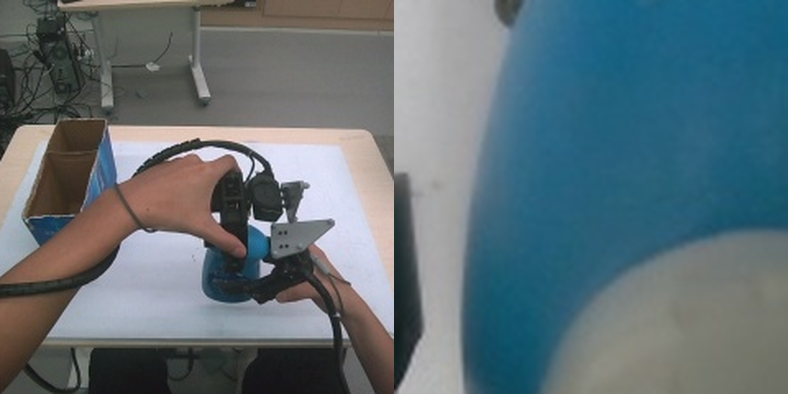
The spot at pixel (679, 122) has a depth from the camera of 6.8 cm.
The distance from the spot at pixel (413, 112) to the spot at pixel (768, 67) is 27.5 cm.
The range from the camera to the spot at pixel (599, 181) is 7.0 cm.
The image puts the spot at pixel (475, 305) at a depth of 8.0 cm.
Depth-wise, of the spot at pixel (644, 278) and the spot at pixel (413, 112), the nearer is the spot at pixel (644, 278).
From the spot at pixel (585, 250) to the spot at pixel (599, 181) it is 0.6 cm.
